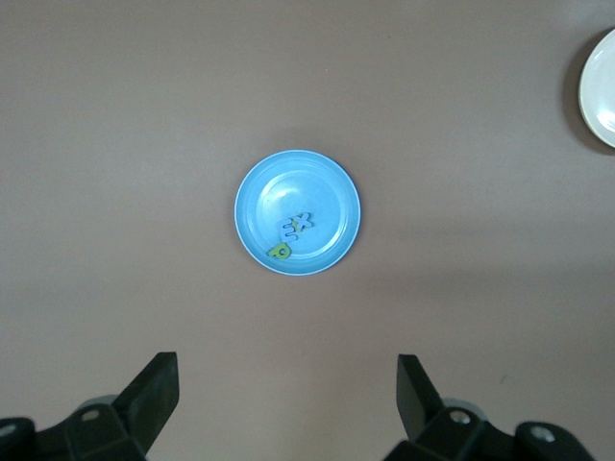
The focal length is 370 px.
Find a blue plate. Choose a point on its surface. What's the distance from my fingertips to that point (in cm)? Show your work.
Where the fingertips would meet: at (287, 375), depth ≈ 16.4 cm
Blue plate: at (289, 183), depth ≈ 60.6 cm
Forward = object depth - fingertip depth = 60.6 - 16.4 = 44.2 cm
Right of the fingertips ≈ -2.3 cm
Down from the fingertips ≈ -14.5 cm
Total distance = √(forward² + right² + down²) = √(44.2² + (-2.3)² + (-14.5)²) = 46.6 cm
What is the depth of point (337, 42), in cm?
58.7
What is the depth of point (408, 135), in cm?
60.1
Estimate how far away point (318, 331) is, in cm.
63.7
